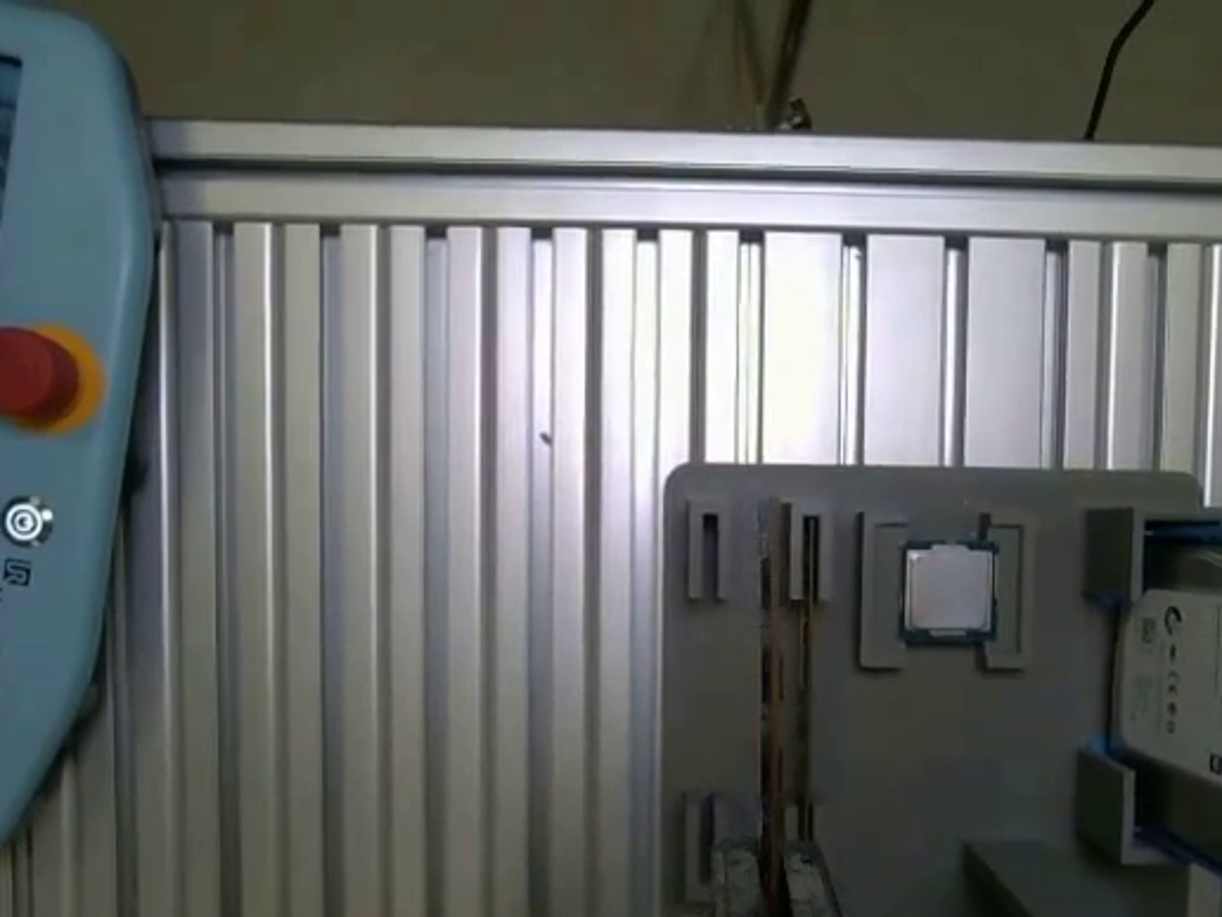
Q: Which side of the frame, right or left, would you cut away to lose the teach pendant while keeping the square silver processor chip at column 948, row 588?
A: Left.
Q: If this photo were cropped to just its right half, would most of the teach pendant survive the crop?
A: No.
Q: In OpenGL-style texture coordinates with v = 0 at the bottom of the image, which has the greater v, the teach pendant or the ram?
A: The teach pendant.
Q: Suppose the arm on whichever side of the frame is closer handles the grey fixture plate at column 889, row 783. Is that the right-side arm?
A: Yes.
